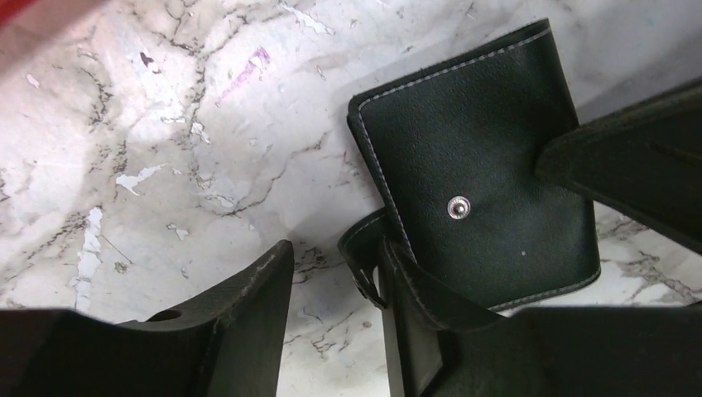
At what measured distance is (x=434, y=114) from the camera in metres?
0.124

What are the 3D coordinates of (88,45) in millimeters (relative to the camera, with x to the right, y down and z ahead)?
(-90, -53, 120)

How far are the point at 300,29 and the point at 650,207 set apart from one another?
0.127 m

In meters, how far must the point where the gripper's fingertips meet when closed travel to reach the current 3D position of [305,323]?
0.044

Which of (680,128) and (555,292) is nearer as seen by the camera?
(680,128)

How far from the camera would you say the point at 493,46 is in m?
0.118

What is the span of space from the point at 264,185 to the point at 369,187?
42mm

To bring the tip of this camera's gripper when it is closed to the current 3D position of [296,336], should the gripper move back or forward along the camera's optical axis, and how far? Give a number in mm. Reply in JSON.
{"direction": "forward", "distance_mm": 20}

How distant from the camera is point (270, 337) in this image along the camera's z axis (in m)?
0.099

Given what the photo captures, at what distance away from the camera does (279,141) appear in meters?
0.136

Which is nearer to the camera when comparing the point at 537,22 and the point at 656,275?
the point at 537,22

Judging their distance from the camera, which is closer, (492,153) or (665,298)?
(492,153)

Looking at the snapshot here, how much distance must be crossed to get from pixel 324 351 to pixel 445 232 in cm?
8.6

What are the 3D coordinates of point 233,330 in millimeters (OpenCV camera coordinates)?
(-24, 25, 70)

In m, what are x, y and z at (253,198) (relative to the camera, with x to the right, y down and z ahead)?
(-0.040, -0.002, 0.143)

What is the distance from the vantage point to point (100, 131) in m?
0.130

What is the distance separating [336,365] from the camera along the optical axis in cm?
17.7

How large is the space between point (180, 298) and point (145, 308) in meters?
0.017

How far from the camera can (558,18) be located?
0.426ft

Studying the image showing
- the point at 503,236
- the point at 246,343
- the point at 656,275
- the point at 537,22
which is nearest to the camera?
the point at 246,343

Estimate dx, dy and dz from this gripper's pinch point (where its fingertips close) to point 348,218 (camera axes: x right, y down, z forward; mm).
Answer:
(5, -12, 1)

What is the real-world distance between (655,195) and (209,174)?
15.1 centimetres

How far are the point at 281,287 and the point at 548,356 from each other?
0.094 meters

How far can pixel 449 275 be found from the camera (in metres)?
0.145

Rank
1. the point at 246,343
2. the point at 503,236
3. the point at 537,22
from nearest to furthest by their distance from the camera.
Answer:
the point at 246,343 < the point at 537,22 < the point at 503,236

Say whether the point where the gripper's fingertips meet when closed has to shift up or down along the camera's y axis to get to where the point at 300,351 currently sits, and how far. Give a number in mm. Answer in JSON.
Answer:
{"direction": "down", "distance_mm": 53}

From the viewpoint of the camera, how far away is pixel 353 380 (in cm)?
18.2
